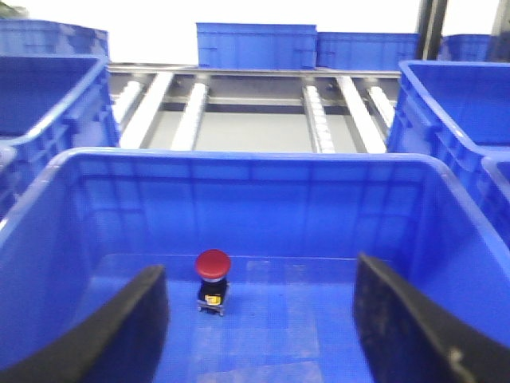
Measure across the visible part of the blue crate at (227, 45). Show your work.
Physical size ≈ 42.6 cm
Edges: (198, 45), (315, 47)
Size in the image = √((315 − 198)² + (47 − 45)²) = 117 px
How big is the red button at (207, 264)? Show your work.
Physical size ≈ 3.8 cm
Edges: (195, 264), (230, 264)
Size in the image = 230 − 195 = 35 px
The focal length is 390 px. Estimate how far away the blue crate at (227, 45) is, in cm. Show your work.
Depth = focal length × physical size / size in the image = 390 × 42.6 / 117 = 142.0 cm
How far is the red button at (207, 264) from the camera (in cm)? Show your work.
Depth = focal length × physical size / size in the image = 390 × 3.8 / 35 = 42.3 cm
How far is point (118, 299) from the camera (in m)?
0.092
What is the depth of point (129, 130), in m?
0.800
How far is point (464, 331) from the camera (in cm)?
7.5
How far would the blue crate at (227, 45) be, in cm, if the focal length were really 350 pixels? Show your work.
Depth = focal length × physical size / size in the image = 350 × 42.6 / 117 = 127.4 cm
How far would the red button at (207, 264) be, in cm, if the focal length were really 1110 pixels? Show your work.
Depth = focal length × physical size / size in the image = 1110 × 3.8 / 35 = 120.5 cm
